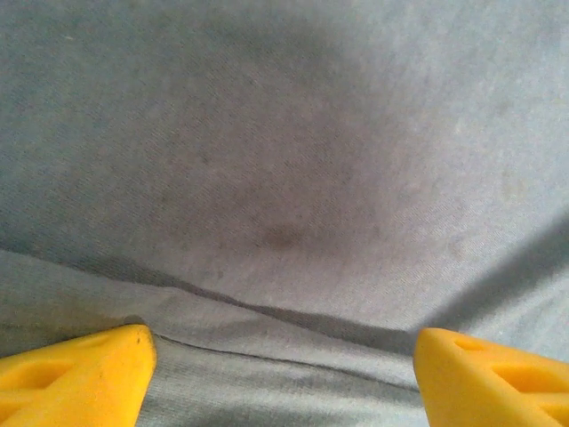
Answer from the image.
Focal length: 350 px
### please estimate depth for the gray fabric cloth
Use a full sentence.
Seen from the camera, the gray fabric cloth lies at a depth of 10.2 cm.

